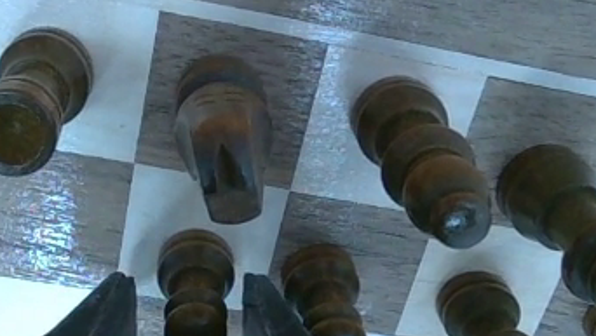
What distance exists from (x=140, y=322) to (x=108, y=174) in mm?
35

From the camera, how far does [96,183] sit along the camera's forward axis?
0.142m

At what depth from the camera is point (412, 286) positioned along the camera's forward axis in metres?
0.160

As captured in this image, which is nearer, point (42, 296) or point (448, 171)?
point (448, 171)

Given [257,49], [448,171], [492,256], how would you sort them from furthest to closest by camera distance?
[492,256] → [257,49] → [448,171]

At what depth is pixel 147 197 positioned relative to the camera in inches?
5.69

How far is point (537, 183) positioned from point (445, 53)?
0.100ft

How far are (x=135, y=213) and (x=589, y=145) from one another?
89 mm

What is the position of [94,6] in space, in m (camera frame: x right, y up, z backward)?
(-0.036, 0.028, -0.128)

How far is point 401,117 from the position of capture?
5.15 inches

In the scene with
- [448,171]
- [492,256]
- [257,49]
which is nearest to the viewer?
[448,171]

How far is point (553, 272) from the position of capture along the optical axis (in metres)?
0.163

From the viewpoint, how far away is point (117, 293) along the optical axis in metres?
0.126

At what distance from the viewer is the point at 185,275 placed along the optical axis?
14.3 centimetres

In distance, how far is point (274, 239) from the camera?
0.152m

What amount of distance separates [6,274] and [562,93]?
11.4cm

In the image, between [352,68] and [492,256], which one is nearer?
[352,68]

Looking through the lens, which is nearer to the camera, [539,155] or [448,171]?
[448,171]

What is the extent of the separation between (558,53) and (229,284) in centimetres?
7.5

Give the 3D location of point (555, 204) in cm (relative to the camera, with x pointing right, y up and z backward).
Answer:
(4.5, -0.7, -13.9)

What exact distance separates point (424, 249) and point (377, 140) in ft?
0.113

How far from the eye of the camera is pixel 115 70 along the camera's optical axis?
13.3cm

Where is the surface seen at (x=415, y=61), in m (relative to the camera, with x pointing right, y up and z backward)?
(0.021, 0.019, -0.140)
